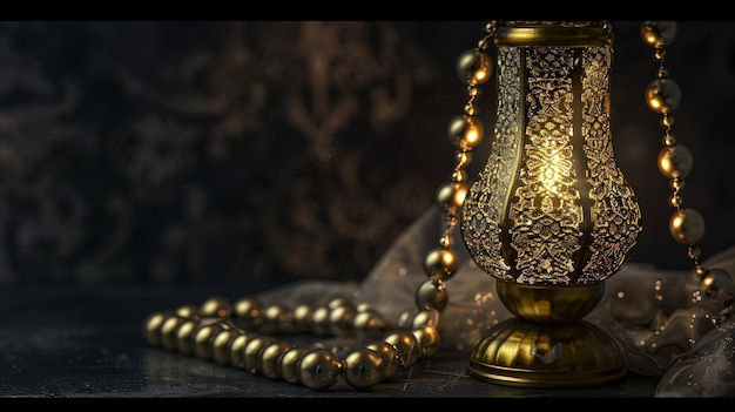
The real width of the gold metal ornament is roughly 6 centimetres.
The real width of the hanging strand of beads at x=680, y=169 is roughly 1 centimetre.
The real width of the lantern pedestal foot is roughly 5 centimetres.
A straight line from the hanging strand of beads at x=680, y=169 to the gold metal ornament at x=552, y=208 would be 6 centimetres long.
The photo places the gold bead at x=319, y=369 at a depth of 65 centimetres.
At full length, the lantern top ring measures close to 4 centimetres.
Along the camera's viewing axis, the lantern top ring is 63 centimetres out.
